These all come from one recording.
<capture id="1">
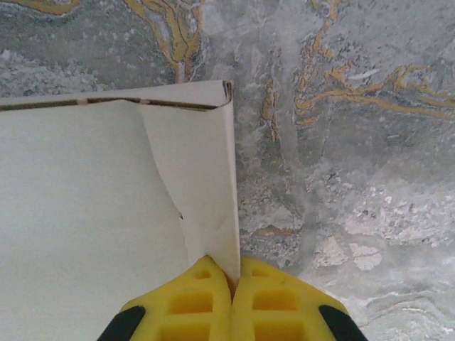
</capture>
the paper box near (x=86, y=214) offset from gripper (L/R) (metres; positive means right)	-0.055
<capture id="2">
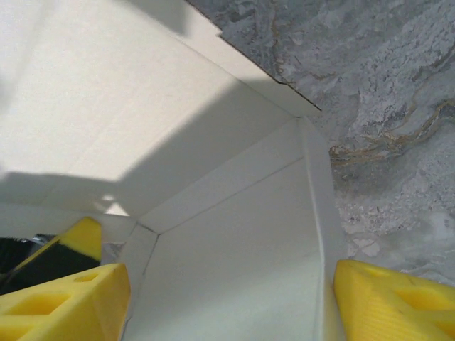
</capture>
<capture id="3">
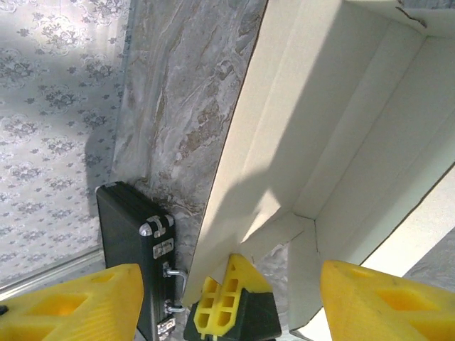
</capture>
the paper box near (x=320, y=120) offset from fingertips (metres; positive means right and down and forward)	0.070, -0.016, 0.140
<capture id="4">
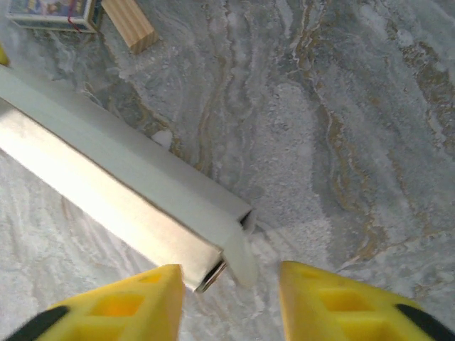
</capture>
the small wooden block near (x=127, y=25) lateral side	left
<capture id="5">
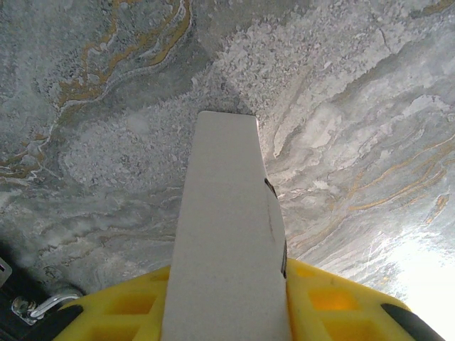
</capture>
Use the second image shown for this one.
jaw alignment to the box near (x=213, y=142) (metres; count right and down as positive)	-0.010, -0.013
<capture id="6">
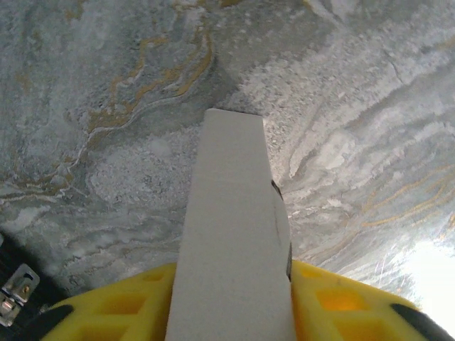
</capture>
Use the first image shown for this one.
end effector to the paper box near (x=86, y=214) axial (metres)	0.019
